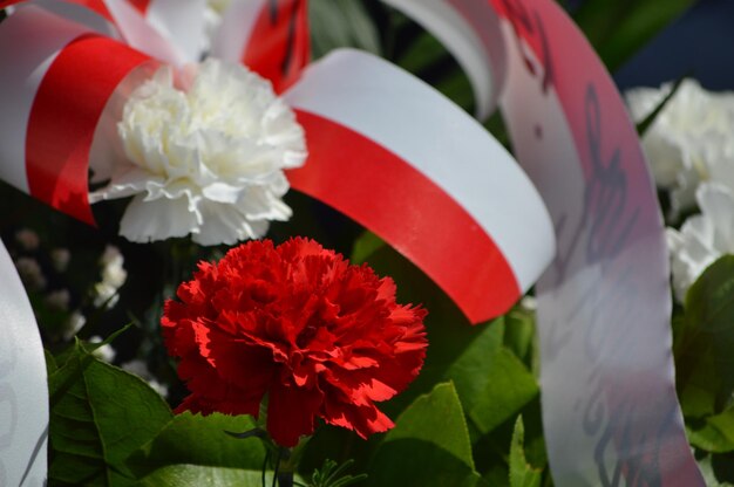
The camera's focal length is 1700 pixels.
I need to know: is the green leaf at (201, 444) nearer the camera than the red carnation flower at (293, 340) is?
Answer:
No.
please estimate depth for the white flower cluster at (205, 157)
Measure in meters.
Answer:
0.527
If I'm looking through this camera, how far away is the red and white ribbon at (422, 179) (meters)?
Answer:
0.559
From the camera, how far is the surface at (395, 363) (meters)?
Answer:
0.432
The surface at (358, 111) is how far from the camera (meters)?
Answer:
0.575
